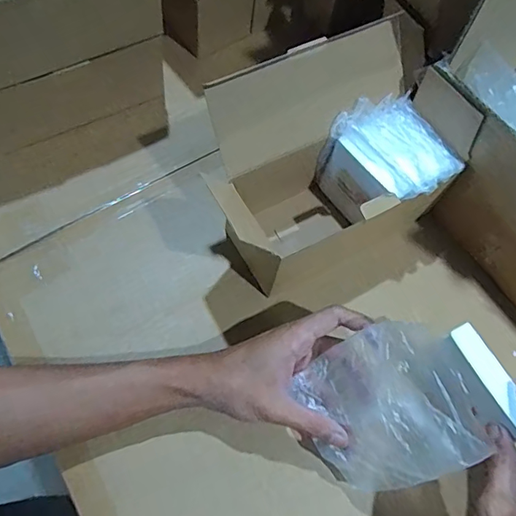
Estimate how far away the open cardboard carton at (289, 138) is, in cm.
45.1
